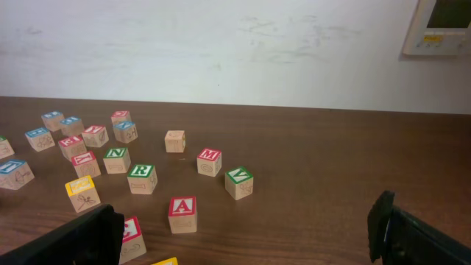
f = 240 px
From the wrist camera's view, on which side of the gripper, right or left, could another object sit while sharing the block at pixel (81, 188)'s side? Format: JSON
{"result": "left"}

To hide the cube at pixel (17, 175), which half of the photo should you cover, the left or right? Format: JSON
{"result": "left"}

